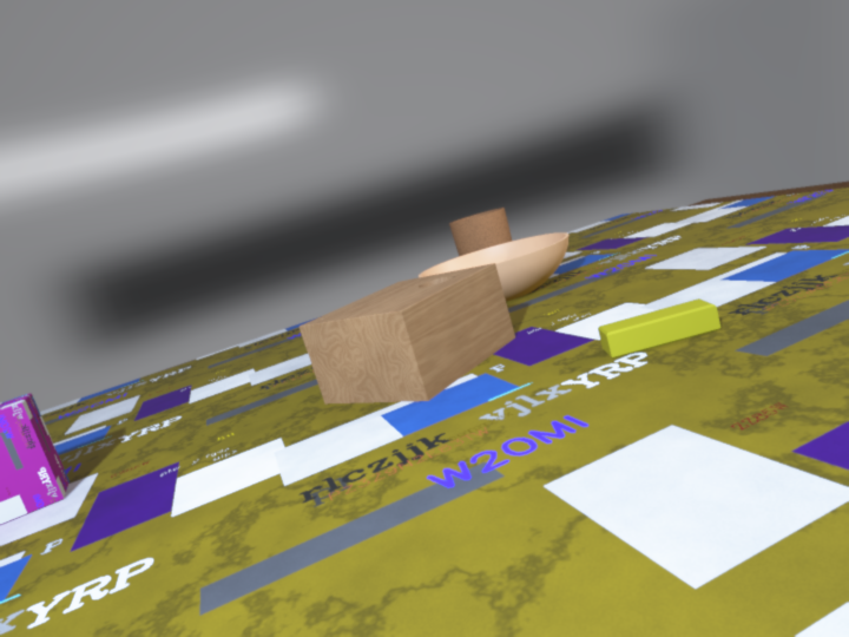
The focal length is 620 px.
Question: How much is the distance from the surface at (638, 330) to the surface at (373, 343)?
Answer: 0.16 m

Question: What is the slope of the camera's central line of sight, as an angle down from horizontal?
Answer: 11°

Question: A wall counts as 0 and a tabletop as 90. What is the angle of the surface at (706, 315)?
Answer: 1°

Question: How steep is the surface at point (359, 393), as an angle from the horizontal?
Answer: 90°

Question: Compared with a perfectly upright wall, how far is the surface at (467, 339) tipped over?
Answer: 0°

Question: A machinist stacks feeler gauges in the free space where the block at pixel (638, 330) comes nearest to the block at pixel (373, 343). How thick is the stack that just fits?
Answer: 0.09 m

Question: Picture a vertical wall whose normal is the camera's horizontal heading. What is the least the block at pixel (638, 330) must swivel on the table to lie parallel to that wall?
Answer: 1°

